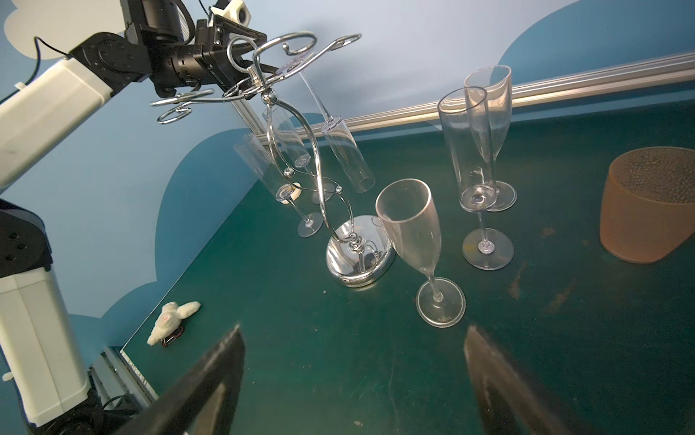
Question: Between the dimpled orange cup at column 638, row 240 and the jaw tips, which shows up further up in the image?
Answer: The dimpled orange cup at column 638, row 240.

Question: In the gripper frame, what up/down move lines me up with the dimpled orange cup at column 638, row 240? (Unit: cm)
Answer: Down 8 centimeters.

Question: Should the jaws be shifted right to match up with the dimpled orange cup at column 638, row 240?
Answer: Yes.

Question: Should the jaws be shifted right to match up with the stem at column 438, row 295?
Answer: Yes.

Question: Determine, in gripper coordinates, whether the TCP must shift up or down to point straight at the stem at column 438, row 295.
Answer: Down.

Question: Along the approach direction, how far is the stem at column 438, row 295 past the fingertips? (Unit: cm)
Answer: 19 centimeters.

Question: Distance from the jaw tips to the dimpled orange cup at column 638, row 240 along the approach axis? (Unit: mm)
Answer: 159 millimeters.

